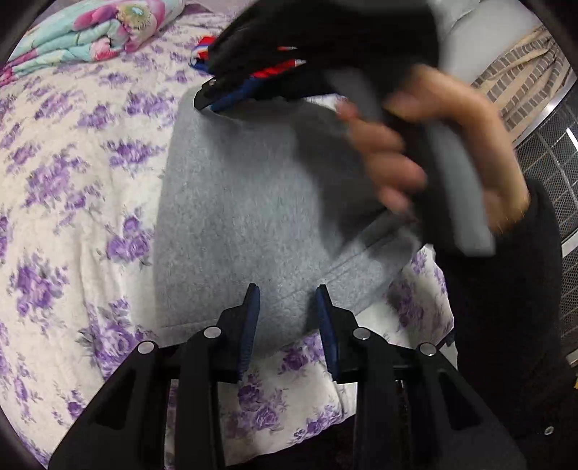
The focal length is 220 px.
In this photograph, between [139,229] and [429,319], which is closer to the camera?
[139,229]

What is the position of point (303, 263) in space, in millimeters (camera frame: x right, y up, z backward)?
(11, -18, -153)

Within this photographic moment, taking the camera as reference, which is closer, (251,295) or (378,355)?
(378,355)

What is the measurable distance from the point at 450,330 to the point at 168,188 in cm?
43.0

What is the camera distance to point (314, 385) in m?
0.148

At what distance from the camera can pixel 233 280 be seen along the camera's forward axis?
142 millimetres

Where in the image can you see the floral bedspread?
(72, 188)

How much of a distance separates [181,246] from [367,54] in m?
0.159

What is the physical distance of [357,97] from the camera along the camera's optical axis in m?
0.082

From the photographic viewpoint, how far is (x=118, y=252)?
0.125 meters

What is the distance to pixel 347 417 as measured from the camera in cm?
14.7

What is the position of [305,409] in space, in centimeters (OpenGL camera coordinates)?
(1.4, -13.4, -13.7)

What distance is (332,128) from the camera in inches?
8.60

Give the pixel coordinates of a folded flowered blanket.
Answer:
(94, 32)

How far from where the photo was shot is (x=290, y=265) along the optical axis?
151 mm

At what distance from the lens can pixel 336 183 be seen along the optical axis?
185mm

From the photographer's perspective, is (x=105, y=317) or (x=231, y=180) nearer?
(x=105, y=317)

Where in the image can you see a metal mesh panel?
(552, 173)

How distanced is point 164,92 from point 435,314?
1.664ft

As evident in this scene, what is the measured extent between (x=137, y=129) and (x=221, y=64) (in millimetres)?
133
